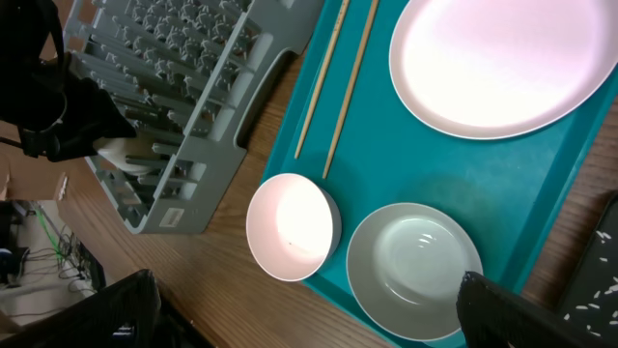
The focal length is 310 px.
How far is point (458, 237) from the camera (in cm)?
28.8
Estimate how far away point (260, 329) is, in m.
0.418
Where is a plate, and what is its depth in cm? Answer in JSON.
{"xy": [500, 63], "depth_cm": 29.8}
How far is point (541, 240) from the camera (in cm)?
25.8
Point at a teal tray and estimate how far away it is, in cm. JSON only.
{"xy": [496, 183], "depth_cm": 29.1}
